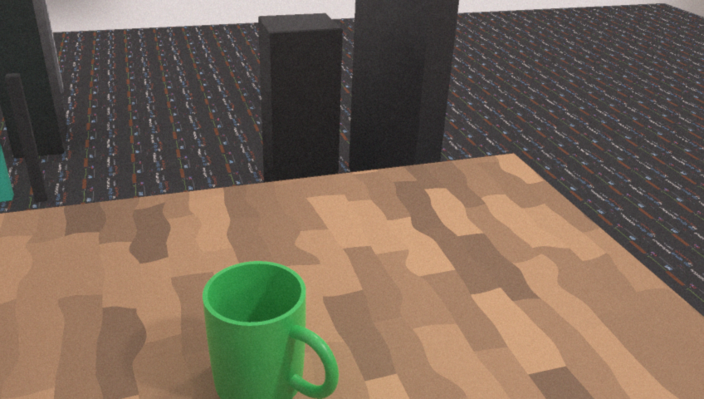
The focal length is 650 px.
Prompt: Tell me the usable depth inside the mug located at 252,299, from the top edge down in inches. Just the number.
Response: 3

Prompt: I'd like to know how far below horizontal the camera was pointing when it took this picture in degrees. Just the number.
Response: 30

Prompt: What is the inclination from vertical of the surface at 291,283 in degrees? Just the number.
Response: 0

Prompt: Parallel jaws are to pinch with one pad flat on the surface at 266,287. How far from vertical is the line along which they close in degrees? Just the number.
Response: 90

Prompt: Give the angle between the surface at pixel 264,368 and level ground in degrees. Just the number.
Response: 89

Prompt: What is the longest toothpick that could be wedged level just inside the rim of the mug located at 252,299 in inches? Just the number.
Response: 3

